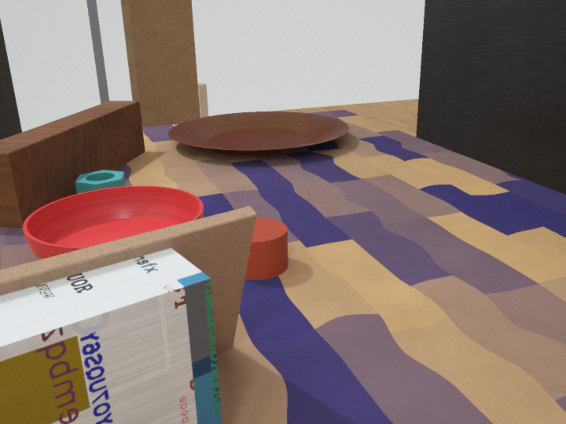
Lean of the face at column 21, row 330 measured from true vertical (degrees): 90
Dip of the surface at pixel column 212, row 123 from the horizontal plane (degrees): 16
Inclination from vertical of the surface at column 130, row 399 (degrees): 0
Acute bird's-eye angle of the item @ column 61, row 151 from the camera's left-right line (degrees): 80
